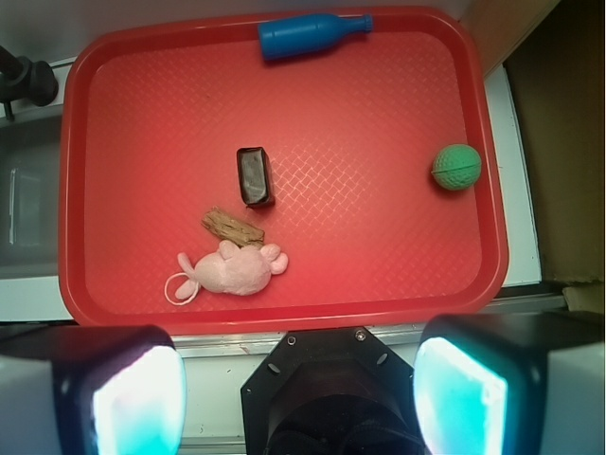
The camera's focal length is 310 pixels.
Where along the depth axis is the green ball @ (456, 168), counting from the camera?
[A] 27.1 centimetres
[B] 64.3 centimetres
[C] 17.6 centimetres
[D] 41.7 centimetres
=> A
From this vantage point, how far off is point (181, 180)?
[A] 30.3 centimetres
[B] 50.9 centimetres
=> A
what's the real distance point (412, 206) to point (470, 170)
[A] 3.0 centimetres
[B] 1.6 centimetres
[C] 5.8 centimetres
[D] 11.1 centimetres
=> C
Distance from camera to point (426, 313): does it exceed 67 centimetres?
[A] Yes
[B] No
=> B
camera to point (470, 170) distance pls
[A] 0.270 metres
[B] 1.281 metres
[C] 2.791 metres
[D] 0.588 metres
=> A
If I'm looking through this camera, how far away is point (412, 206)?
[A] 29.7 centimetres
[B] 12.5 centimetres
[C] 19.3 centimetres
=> A
